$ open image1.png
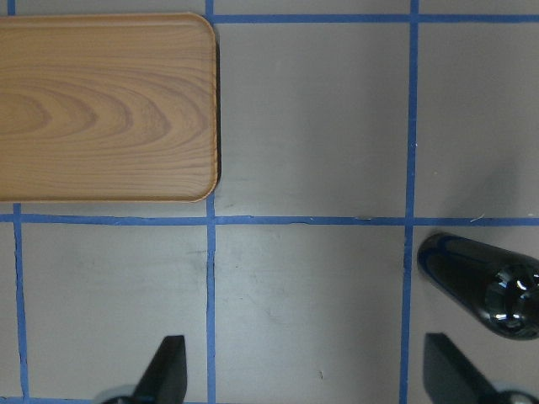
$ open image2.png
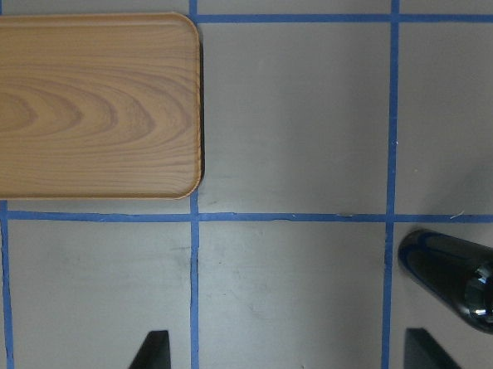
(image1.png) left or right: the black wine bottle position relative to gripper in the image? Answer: right
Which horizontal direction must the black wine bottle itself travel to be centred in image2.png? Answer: left
